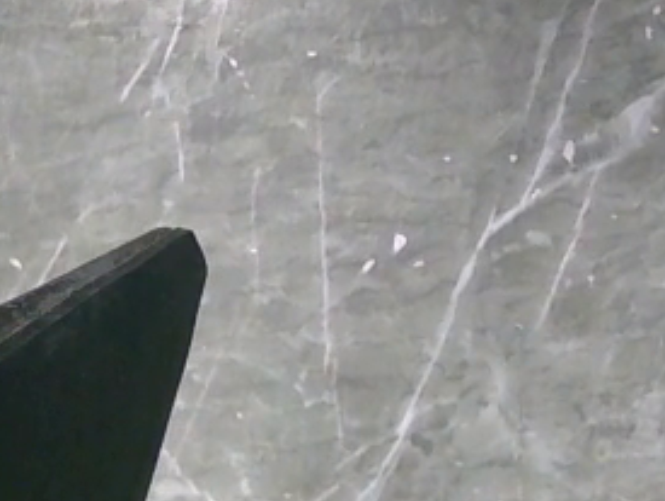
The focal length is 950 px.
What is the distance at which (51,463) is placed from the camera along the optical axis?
0.391 ft

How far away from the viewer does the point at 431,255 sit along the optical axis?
0.328m

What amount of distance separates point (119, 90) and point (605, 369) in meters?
0.192

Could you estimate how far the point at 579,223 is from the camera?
0.324m

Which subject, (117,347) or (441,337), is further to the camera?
(441,337)

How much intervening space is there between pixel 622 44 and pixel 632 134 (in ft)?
0.107

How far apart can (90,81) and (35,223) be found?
5.1 centimetres

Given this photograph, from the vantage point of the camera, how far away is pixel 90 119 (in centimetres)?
33.5

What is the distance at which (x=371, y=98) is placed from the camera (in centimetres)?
32.9

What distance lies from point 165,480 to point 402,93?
5.92 inches

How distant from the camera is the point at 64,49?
33.5 cm

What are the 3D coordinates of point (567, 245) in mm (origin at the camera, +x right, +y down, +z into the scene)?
(82, -1, 324)

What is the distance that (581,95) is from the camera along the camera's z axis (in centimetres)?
32.4

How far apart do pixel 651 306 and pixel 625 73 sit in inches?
3.26

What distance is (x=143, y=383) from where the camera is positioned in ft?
0.473

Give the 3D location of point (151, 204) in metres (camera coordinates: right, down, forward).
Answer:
(-0.060, -0.016, 0.333)

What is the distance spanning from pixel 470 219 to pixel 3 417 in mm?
235

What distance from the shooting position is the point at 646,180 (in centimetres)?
32.2

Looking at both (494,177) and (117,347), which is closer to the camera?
(117,347)

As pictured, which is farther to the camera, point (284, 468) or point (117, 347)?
point (284, 468)

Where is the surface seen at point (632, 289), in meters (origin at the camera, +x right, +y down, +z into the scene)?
(0.104, 0.014, 0.323)
